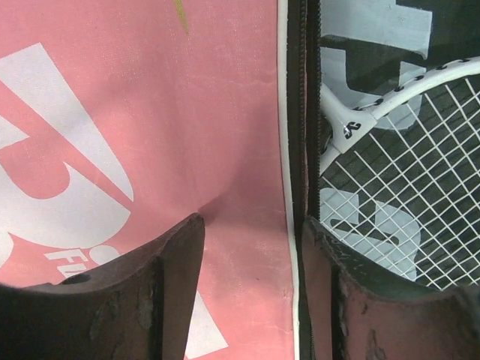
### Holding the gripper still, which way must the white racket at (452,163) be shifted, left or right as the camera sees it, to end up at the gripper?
left

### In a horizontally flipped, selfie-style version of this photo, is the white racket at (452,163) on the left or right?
left

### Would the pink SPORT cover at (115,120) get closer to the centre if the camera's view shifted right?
no

